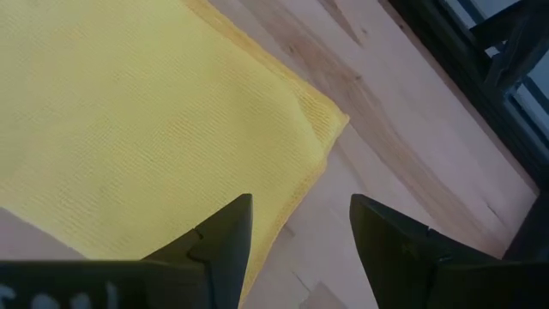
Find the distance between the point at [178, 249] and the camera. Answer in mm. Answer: 63 mm
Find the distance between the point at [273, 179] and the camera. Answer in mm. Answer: 157 mm
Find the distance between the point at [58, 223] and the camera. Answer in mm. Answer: 136 mm
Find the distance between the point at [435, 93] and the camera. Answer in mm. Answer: 212 mm
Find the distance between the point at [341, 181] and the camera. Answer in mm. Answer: 182 mm
